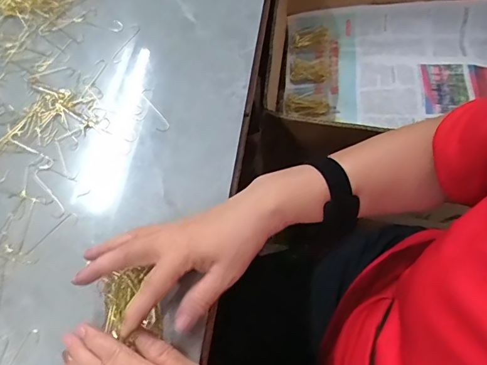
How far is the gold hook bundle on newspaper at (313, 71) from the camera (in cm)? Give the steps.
Endpoints: (289, 71), (332, 71)
True span ≈ 7.9 cm
Span in pixels = 332 - 289 = 43 px
Focal length ≈ 410 px
Distance = focal length × true span / span in pixels = 410 × 7.9 / 43 = 75.3 cm
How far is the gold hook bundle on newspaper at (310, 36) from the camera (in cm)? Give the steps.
Endpoints: (291, 43), (329, 33)
True span ≈ 7.8 cm
Span in pixels = √((329 - 291)² + (43 - 33)²) = 39 px
Distance = focal length × true span / span in pixels = 410 × 7.8 / 39 = 82.0 cm
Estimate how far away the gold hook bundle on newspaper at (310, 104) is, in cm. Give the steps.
Endpoints: (284, 104), (330, 106)
True span ≈ 8.1 cm
Span in pixels = √((330 - 284)² + (106 - 104)²) = 46 px
Distance = focal length × true span / span in pixels = 410 × 8.1 / 46 = 72.2 cm
